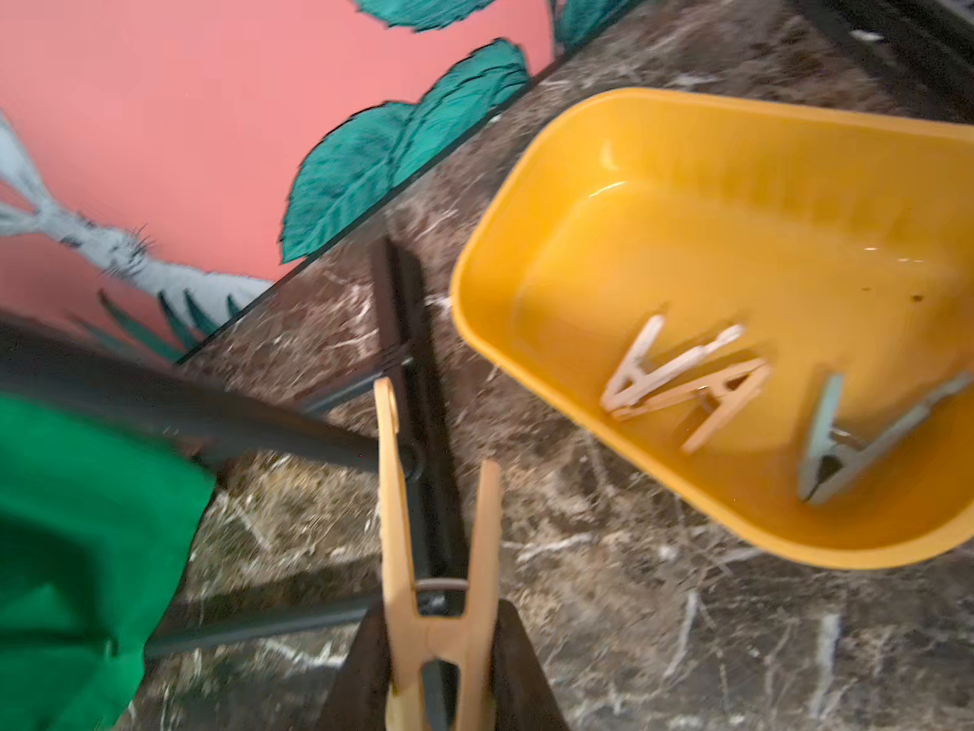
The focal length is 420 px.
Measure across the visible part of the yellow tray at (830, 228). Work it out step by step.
True size ≈ 18.0 cm
Edges: (726, 526), (775, 104)
Size in pixels = √((775 − 726)² + (526 − 104)²) = 425 px
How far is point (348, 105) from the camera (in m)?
0.378
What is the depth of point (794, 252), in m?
0.226
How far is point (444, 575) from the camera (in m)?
0.260
